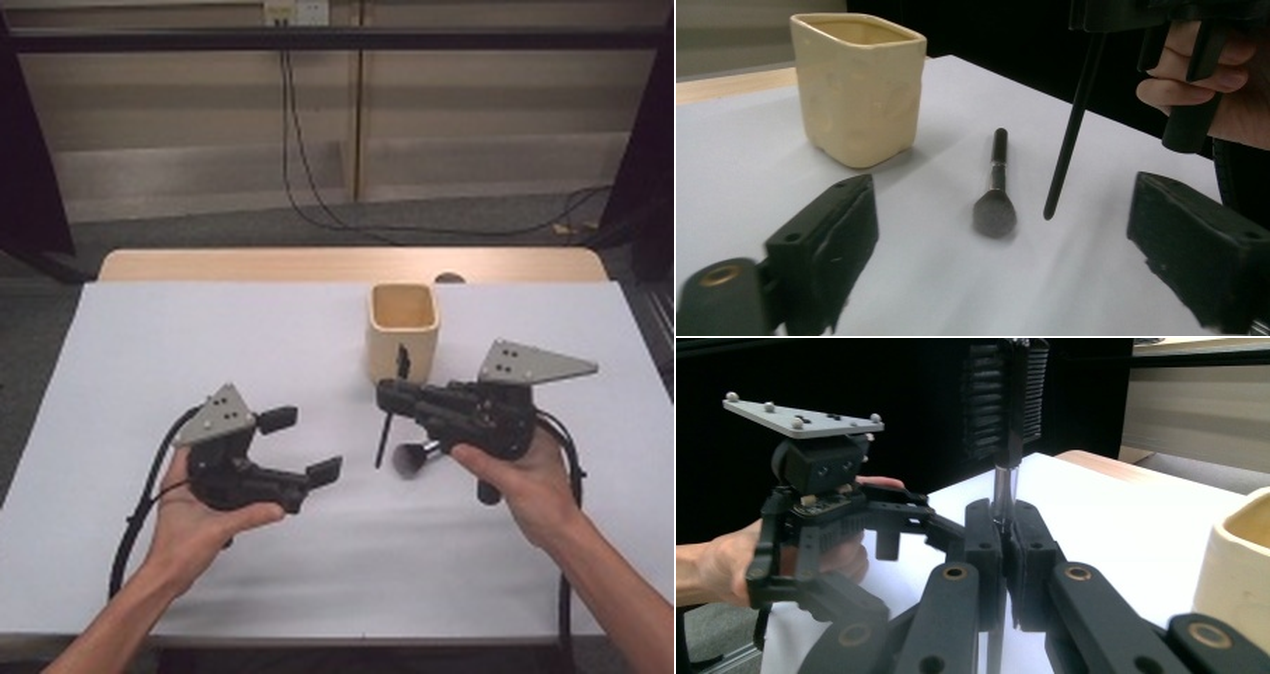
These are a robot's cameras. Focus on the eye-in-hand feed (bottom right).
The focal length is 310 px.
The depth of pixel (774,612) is 34 cm.
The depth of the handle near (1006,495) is 9 cm.
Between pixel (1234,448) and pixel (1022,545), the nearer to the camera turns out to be pixel (1022,545).
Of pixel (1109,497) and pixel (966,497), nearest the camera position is pixel (1109,497).
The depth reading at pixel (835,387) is 75 cm.
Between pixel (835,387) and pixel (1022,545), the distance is 82 cm.
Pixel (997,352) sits 7 cm from the camera.
